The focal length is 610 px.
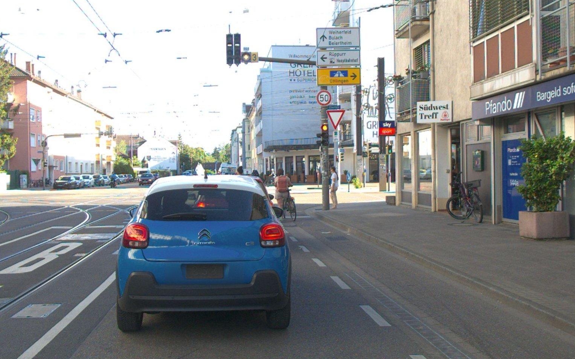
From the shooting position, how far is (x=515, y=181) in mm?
14322

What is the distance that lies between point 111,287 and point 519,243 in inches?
280

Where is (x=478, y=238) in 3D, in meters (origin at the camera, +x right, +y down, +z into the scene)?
(3.80, 1.11, 12.21)

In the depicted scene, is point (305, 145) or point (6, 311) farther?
point (305, 145)

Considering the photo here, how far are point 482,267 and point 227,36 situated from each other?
634 inches

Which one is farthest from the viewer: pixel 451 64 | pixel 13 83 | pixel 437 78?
pixel 13 83

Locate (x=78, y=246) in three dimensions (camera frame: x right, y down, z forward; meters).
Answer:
(-4.35, 1.32, 12.54)

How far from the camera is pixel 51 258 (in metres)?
10.7

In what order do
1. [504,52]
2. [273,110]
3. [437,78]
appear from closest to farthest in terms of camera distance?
[504,52]
[437,78]
[273,110]

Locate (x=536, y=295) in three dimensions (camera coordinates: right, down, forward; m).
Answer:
(2.81, 1.25, 6.95)

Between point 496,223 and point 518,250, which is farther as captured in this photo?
point 496,223

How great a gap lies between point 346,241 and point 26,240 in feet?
24.1

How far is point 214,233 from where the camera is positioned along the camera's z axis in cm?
556

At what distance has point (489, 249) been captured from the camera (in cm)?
1063

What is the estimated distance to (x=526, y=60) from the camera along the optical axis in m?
12.4

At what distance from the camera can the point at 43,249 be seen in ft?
40.5

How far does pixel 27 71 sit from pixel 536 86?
77.2 m

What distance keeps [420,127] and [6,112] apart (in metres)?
52.4

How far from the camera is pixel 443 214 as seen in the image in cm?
1791

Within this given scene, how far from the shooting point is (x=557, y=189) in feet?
38.4

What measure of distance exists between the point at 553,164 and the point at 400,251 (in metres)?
3.25

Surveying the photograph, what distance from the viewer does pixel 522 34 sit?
12.5 metres

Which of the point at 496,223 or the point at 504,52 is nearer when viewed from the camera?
the point at 504,52
